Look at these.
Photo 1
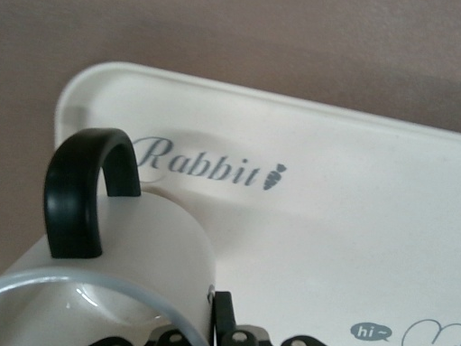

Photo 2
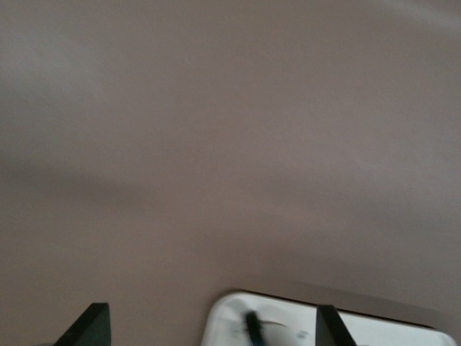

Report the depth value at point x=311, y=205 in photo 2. about 384 mm
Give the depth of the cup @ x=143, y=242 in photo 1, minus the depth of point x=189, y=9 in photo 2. -218 mm
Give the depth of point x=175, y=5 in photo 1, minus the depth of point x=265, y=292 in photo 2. -231 mm
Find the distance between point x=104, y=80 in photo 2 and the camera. about 356 mm
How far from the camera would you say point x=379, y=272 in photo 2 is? about 398 mm
